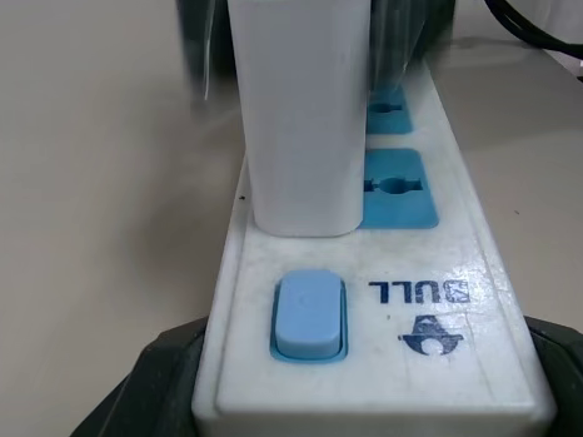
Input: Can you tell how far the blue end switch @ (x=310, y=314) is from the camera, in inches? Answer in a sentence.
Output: The camera sees the blue end switch @ (x=310, y=314) at a depth of 3 inches.
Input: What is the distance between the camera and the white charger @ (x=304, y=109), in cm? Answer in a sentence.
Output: Relative to the camera, the white charger @ (x=304, y=109) sits at a depth of 8 centimeters.
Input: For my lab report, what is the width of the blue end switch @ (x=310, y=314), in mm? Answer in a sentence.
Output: The blue end switch @ (x=310, y=314) measures 13 millimeters across.
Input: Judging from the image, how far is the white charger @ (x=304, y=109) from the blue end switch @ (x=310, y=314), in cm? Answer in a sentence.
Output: The actual distance between the white charger @ (x=304, y=109) and the blue end switch @ (x=310, y=314) is close to 3 centimeters.
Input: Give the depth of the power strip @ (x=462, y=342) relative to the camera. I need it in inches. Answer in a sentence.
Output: Measured from the camera, the power strip @ (x=462, y=342) is 3 inches away.
